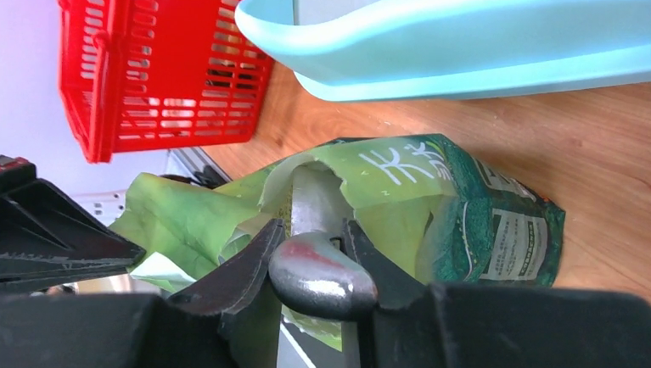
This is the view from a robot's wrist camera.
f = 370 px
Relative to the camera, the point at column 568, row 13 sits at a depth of 16.6 cm.
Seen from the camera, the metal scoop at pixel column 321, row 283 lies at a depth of 8.5 cm.
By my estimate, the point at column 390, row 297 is 7.1 cm from the camera.
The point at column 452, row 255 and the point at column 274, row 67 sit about 44.9 cm from each other.
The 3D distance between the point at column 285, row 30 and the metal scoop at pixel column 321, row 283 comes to 21.7 cm.
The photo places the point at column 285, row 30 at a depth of 25.6 cm.
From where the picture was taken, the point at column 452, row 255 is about 19.0 cm away.
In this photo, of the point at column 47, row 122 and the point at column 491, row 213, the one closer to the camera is the point at column 491, row 213.
